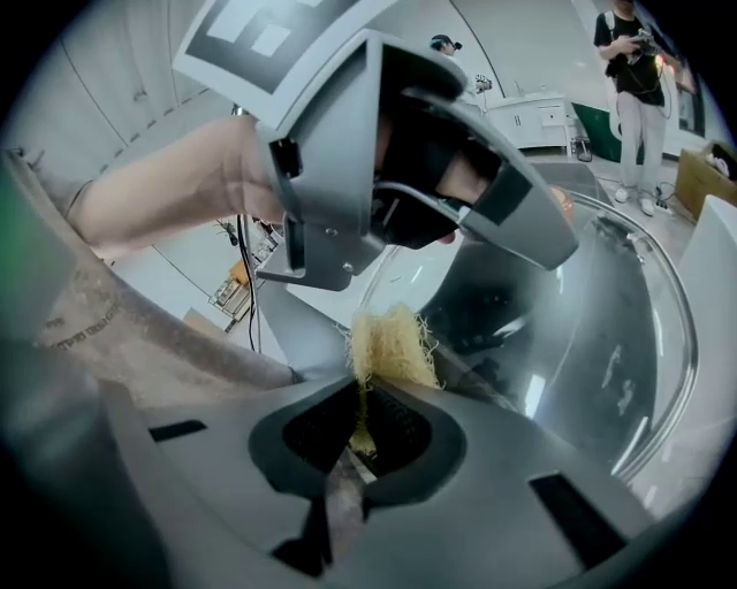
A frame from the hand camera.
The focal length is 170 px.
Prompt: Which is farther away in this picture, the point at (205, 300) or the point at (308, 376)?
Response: point at (205, 300)

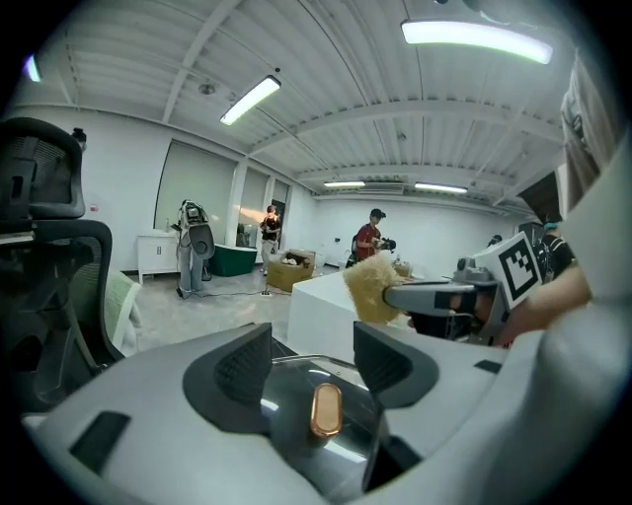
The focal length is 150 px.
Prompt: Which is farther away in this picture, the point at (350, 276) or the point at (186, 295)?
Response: point at (186, 295)

